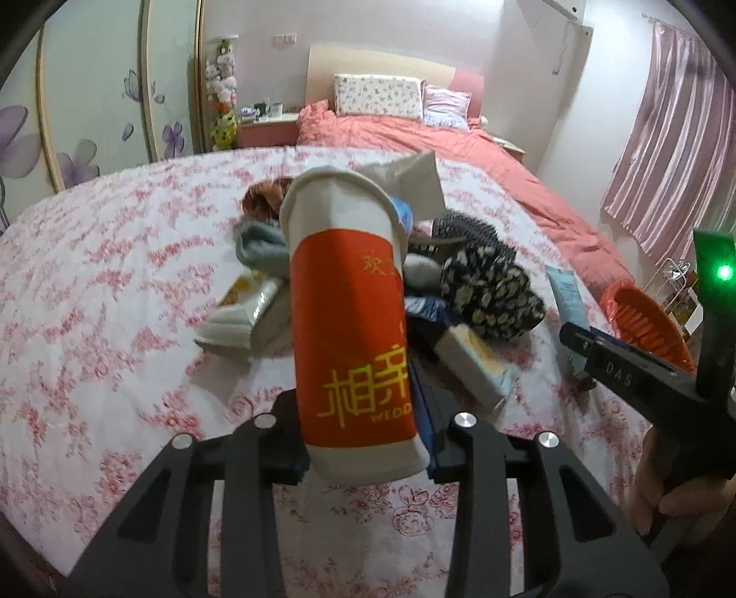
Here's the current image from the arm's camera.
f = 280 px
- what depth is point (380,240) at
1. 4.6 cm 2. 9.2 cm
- 2. 9.2 cm
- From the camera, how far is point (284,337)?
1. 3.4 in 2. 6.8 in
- 2. 6.8 in
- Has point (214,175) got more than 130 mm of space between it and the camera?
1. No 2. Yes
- 2. Yes
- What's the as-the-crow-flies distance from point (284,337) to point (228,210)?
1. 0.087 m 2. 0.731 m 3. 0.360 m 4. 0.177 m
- 4. 0.177 m
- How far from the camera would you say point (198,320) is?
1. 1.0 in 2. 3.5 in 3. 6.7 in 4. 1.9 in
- 3. 6.7 in
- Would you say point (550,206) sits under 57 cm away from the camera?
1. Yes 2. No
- 2. No
